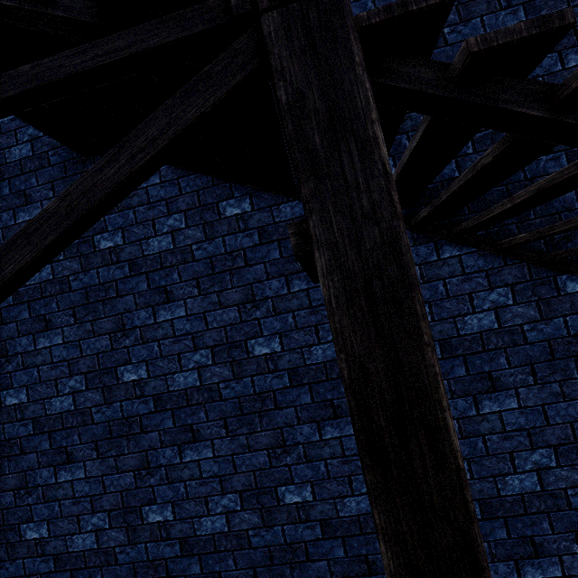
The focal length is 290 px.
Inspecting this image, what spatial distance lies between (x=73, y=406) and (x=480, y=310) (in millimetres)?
4392

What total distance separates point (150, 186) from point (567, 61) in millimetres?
4318

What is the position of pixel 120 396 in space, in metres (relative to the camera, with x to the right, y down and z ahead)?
(-1.84, 1.17, 3.16)

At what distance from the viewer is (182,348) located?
122 inches

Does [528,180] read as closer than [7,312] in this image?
Yes

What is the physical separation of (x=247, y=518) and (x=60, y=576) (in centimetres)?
225

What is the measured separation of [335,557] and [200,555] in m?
1.39

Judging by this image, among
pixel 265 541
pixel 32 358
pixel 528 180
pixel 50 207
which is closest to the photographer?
pixel 50 207

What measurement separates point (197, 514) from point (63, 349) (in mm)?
2315

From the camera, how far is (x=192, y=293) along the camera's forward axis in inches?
122

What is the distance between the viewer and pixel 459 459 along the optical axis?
3.05 feet

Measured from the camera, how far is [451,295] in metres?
2.78

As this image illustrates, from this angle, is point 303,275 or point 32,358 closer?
point 303,275

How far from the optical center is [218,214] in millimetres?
3104

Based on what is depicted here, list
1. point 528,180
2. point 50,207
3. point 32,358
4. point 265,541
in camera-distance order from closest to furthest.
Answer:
1. point 50,207
2. point 528,180
3. point 265,541
4. point 32,358

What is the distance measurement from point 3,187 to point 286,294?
3650mm

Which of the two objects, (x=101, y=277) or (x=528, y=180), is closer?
(x=528, y=180)

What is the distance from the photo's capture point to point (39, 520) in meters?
3.23

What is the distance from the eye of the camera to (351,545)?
281 centimetres

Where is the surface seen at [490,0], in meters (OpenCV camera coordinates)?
(1.98, -2.83, 2.84)

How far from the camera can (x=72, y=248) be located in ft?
10.8

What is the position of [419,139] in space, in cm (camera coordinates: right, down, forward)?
(68, -78, 151)

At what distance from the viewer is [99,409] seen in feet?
10.5
